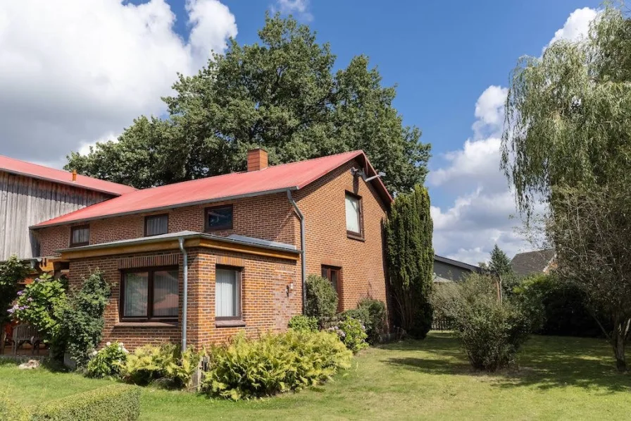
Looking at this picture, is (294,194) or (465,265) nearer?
(294,194)

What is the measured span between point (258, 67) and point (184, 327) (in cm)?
2276

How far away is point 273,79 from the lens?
30375mm

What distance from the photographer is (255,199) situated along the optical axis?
1480 centimetres

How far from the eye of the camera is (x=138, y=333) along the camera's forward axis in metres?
11.0

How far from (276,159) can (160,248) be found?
642 inches

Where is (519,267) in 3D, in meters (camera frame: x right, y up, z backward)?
(16.78, -4.70, -40.94)

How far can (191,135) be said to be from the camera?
2838 centimetres

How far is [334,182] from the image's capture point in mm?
16734

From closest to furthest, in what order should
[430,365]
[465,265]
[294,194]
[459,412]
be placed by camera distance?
[459,412], [430,365], [294,194], [465,265]

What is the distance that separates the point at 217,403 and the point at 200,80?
26892 millimetres

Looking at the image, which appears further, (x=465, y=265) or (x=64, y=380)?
(x=465, y=265)

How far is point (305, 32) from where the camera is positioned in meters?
32.1

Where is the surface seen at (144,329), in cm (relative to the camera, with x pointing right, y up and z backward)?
(-376, -261, -1091)

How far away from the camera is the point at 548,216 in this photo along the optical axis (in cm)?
1169

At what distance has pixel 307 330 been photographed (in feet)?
43.1

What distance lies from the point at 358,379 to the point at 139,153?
23979 millimetres

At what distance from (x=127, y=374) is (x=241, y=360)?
9.60ft

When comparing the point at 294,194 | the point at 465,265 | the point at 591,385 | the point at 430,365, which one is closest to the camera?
the point at 591,385

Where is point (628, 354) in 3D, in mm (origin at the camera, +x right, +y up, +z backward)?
(9088, -4171, -14438)

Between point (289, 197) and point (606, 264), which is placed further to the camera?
point (289, 197)

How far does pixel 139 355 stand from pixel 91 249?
3.15 meters

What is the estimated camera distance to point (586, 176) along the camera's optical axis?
1317 cm
